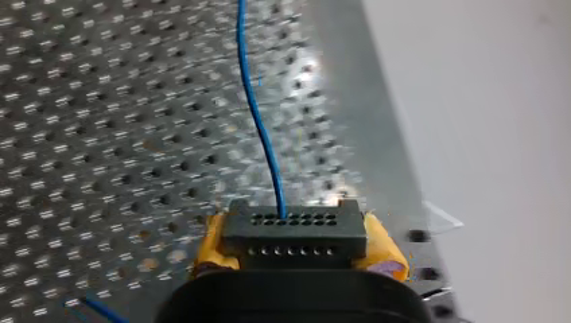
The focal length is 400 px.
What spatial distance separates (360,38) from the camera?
1.052ft

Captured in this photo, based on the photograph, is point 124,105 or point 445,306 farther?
point 445,306

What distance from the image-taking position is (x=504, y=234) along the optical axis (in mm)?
346

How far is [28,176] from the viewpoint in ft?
0.87

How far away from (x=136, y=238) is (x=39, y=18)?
0.537 feet

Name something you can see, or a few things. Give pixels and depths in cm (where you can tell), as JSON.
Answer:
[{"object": "perforated metal bench", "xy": [101, 135], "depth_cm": 27.7}, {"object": "thin blue cable", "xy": [257, 113]}, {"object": "dark grey multi-pin connector block", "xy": [294, 226]}]

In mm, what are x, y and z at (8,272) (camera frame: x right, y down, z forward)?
(-178, 64, 259)

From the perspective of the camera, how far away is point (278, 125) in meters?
0.30

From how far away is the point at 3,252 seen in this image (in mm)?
260

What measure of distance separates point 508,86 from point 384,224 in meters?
0.17

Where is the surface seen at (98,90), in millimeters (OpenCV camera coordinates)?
(-129, -56, 279)

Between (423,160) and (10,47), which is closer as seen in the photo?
(10,47)

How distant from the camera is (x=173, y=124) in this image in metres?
0.29

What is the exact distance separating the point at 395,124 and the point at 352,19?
0.294 feet

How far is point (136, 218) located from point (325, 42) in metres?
0.19

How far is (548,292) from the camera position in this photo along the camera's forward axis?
0.35 metres

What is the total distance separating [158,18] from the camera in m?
0.29

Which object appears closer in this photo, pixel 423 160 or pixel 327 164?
pixel 327 164
